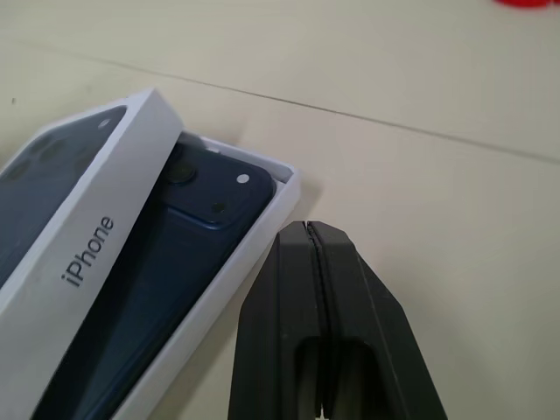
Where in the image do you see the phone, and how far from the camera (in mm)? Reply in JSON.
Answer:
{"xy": [188, 236], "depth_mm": 147}

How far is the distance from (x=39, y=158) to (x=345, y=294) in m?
0.165

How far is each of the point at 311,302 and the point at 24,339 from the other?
102 mm

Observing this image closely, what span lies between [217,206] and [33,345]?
0.083 meters

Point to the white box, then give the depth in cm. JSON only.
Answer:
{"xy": [229, 266], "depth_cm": 14.1}

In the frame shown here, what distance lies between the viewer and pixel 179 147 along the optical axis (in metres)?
0.183

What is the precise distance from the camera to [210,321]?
144mm

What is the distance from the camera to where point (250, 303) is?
6.6 centimetres

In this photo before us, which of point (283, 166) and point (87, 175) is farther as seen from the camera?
point (283, 166)

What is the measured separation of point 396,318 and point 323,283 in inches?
0.57

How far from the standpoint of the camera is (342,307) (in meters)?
0.061

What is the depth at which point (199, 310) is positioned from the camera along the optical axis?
132mm

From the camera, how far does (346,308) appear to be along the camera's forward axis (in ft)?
0.199

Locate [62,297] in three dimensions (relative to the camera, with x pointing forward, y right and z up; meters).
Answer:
(0.117, -0.073, -0.030)

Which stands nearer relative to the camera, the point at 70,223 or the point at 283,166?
the point at 70,223

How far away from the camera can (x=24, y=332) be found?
10.9 centimetres

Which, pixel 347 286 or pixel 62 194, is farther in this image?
pixel 62 194

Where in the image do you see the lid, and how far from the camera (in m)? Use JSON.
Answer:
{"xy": [84, 224], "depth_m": 0.123}

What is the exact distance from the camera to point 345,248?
74 mm

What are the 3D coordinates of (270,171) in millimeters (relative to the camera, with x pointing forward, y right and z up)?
(186, -3, 20)
